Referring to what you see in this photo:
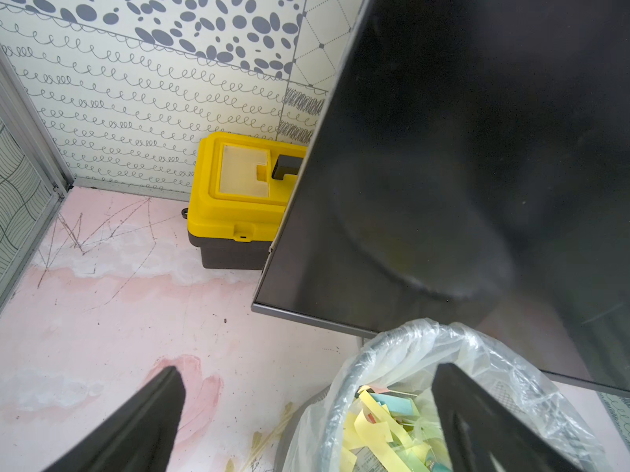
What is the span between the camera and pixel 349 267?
0.213 m

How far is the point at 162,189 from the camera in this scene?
1.811ft

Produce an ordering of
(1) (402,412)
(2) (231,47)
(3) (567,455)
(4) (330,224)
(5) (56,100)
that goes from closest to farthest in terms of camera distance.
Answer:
(4) (330,224), (3) (567,455), (1) (402,412), (2) (231,47), (5) (56,100)

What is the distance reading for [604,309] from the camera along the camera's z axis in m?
0.233

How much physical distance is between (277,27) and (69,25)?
26.9cm

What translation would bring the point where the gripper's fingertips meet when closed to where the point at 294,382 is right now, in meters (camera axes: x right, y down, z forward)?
(-0.031, 0.172, 0.332)

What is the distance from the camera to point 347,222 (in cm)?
17.5

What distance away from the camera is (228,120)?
1.485 ft

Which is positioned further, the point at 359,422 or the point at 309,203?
the point at 359,422

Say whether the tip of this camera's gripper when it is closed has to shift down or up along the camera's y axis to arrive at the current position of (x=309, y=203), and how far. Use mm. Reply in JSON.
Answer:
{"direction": "up", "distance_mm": 67}

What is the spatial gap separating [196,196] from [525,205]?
1.157 feet

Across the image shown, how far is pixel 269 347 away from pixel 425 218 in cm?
36.3

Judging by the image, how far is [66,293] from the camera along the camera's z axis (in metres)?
0.396

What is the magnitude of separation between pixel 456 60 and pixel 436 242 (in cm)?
10.9

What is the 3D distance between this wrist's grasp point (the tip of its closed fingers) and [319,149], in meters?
0.099

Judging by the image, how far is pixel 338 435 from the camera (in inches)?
6.89

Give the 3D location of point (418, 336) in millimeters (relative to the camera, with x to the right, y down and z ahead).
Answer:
(87, 79, 229)

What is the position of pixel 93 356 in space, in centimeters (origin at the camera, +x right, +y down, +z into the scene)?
(-31.1, 15.8, 36.9)

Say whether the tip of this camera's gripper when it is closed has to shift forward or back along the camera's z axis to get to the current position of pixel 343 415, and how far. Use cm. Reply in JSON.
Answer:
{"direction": "forward", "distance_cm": 8.5}

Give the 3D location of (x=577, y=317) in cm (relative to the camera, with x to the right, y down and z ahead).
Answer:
(23.7, 6.9, 24.6)

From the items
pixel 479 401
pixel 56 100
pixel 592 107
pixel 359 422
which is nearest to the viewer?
pixel 479 401

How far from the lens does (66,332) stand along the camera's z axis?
1.224 feet

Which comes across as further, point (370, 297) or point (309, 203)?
point (370, 297)

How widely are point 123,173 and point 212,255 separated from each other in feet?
0.900

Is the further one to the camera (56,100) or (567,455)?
(56,100)

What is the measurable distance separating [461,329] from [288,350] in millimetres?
293

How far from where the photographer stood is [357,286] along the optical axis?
23.3 cm
